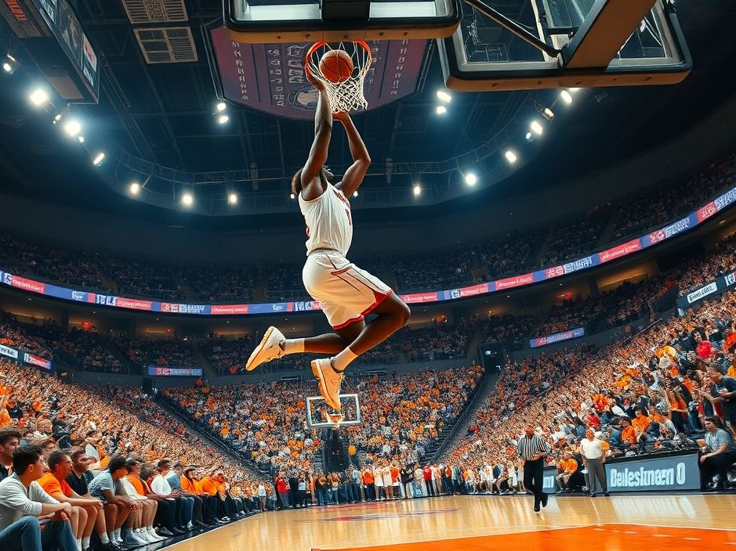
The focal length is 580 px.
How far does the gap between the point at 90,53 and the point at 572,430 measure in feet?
52.7

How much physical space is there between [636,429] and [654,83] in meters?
9.85

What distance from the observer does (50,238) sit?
26947 millimetres

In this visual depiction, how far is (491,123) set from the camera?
2558 cm

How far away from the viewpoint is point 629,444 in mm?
12129

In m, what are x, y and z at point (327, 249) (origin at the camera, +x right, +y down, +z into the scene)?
(-0.28, -0.18, 3.86)

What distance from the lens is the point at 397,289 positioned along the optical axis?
3008 cm

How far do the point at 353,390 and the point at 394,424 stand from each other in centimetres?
296

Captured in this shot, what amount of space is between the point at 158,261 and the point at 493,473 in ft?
69.0

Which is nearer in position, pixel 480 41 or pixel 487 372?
pixel 480 41

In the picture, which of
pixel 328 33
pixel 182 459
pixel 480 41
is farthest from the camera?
pixel 182 459

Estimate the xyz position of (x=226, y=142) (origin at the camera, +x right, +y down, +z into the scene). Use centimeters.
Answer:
(-620, -580, 2486)

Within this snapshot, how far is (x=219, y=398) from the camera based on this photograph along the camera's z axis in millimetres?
26467

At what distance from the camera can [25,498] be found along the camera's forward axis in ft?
13.3

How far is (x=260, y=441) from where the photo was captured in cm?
2301

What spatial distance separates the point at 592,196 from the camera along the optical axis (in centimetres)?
2904

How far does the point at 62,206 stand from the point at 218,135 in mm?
9753

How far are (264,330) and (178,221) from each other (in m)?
7.44

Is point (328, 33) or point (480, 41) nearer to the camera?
point (328, 33)

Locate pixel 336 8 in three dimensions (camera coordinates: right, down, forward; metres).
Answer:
(-0.21, -1.74, 3.73)

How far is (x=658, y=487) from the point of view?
9.89 meters

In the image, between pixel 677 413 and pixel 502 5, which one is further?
pixel 677 413

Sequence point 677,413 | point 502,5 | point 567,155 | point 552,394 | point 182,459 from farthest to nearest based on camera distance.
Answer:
point 567,155 → point 552,394 → point 182,459 → point 677,413 → point 502,5
